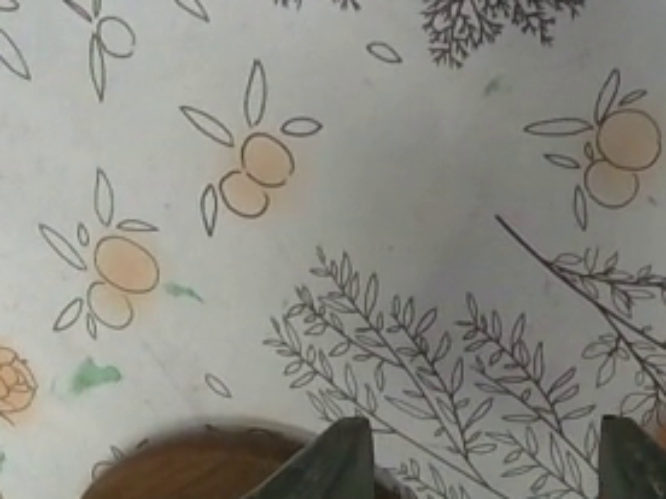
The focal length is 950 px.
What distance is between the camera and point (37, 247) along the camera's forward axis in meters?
0.19

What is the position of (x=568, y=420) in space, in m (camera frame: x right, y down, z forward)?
(0.042, 0.031, 0.165)

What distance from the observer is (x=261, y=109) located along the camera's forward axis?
163mm

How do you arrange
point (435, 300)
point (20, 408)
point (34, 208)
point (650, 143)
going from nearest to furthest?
1. point (650, 143)
2. point (435, 300)
3. point (34, 208)
4. point (20, 408)

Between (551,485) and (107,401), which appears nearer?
(551,485)

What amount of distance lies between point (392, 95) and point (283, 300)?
0.144 feet

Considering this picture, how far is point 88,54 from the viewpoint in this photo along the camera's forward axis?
17.0 centimetres

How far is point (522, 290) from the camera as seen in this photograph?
6.27 inches

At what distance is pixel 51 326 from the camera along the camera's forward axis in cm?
19.5

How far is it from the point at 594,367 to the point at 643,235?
2.6 cm

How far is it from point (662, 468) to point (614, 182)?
0.175 ft

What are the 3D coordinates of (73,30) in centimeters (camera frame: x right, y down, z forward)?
(-4.2, -3.6, 16.9)

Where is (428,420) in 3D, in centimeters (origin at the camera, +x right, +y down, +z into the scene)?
(1.8, 3.2, 17.5)

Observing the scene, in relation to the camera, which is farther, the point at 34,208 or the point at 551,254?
the point at 34,208

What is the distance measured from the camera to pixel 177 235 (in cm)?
17.8

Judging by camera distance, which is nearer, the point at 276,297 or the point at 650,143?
the point at 650,143

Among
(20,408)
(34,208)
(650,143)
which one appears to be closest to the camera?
(650,143)

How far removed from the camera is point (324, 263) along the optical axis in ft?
0.56

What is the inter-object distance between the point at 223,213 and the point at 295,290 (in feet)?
0.06

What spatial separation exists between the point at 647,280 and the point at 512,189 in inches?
1.07

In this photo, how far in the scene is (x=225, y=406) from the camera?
0.19 metres

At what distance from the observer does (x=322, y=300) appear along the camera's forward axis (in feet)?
0.57

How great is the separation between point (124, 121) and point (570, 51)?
0.255 ft
